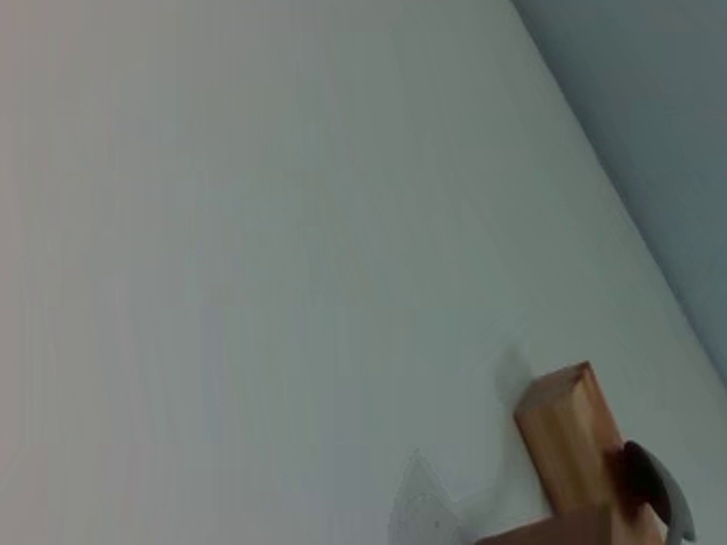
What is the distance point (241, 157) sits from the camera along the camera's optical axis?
0.714ft

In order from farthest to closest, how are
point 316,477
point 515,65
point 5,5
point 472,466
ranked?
point 515,65, point 472,466, point 316,477, point 5,5

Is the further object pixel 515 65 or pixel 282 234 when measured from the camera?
pixel 515 65

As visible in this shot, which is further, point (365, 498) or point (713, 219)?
point (713, 219)

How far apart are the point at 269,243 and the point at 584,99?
322 millimetres

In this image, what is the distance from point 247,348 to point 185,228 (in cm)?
2.0

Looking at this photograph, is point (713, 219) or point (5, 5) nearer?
point (5, 5)

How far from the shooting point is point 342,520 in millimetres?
204

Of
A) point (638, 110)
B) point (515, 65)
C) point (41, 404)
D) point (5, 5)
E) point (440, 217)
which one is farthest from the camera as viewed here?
point (638, 110)

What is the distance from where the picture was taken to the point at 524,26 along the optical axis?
1.578ft

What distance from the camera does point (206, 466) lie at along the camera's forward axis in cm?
17.5

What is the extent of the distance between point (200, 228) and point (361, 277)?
0.057 meters

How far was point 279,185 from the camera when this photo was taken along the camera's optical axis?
22.8 cm

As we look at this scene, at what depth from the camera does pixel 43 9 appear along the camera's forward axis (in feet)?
0.586

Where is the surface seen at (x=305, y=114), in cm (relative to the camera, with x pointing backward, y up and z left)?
(-25.0, 3.0, 1.1)

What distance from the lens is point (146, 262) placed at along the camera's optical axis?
0.179 m

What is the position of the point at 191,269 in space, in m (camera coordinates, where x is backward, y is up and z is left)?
(-0.189, 0.000, 0.025)

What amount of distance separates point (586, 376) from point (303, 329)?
0.116 metres

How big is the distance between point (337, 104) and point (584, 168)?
23.8cm

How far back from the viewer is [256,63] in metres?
0.238

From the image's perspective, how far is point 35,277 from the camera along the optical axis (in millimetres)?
155

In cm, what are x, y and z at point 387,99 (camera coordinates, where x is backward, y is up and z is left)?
(-30.0, 4.0, -0.5)
